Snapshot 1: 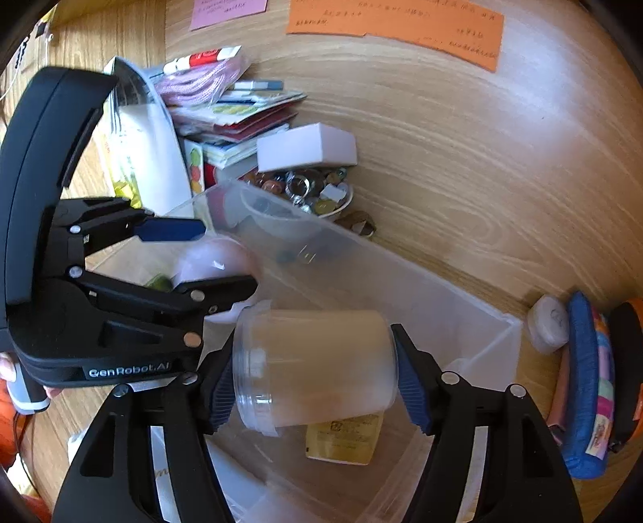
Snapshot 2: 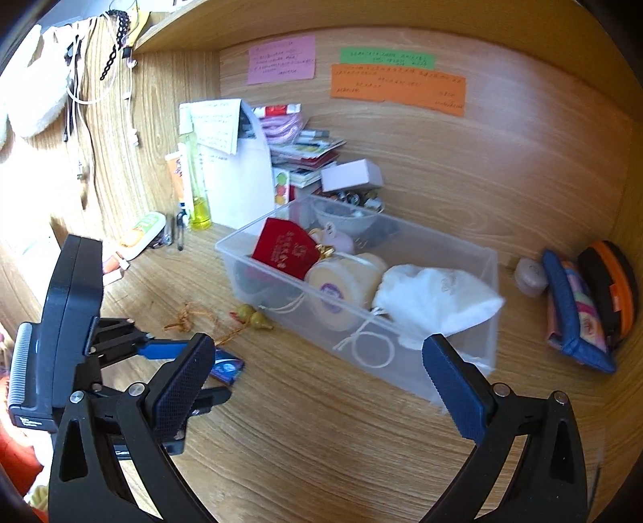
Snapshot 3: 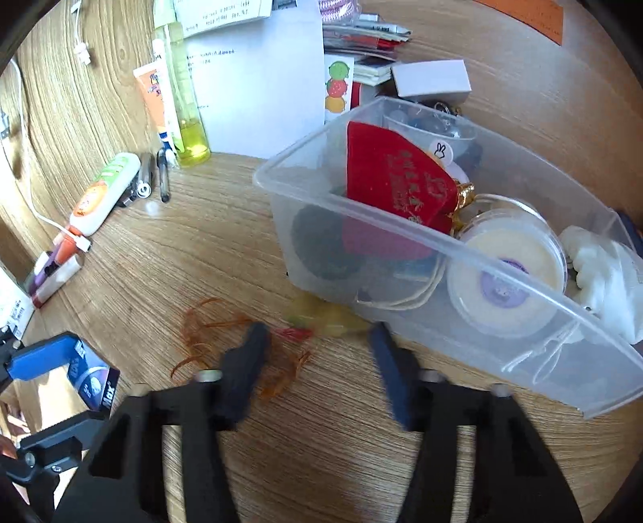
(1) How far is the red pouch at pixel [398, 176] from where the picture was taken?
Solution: 10.5cm
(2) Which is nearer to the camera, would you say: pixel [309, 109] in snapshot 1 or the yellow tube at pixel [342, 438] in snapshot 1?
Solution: the yellow tube at pixel [342, 438] in snapshot 1
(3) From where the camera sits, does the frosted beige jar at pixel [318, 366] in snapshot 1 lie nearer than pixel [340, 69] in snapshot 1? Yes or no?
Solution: yes
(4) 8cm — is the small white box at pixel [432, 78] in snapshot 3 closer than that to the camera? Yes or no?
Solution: no
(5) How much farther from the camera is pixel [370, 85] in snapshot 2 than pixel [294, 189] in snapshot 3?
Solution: 21.3cm
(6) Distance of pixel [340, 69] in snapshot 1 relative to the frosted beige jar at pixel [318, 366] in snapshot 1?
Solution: 25.0cm
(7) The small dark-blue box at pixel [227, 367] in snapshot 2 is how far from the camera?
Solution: 19.4cm
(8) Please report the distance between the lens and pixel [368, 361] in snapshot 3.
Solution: 11.7cm
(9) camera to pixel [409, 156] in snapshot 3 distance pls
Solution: 11.1cm
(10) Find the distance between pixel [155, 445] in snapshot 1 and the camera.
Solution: 11.3cm
